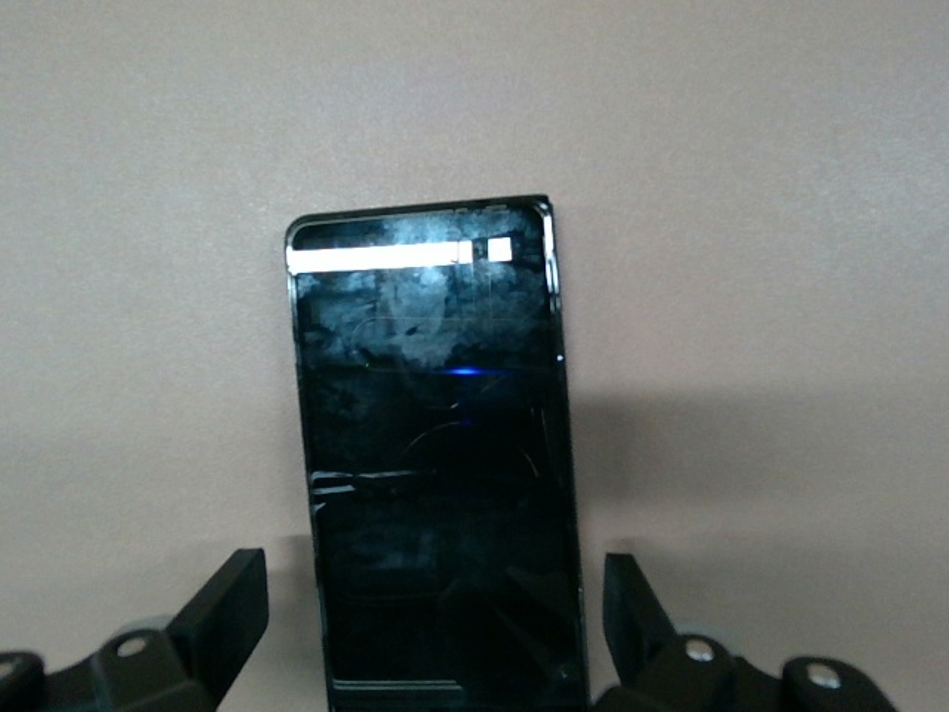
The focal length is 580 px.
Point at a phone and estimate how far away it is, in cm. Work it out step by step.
Position in the image: (432, 447)
Edges: (306, 474), (572, 451)
Size in the image = sqrt((572 - 306)**2 + (474 - 451)**2) = 267 px
Physical size ~ 7.1 cm
Depth = focal length * physical size / size in the image = 580 * 7.1 / 267 = 15.4 cm
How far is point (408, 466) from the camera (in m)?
0.153
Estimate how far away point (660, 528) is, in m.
0.166
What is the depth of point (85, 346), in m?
0.164
